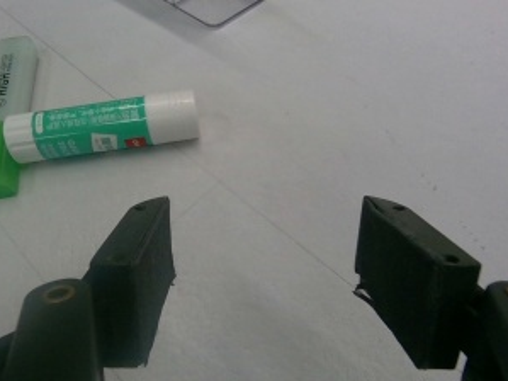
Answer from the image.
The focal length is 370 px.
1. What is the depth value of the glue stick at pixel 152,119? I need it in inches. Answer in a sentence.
Seen from the camera, the glue stick at pixel 152,119 lies at a depth of 7.3 inches.
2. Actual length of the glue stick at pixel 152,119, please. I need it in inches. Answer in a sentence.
The maximum extent of the glue stick at pixel 152,119 is roughly 3.7 inches.
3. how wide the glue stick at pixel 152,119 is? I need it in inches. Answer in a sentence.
The real width of the glue stick at pixel 152,119 is roughly 0.9 inches.
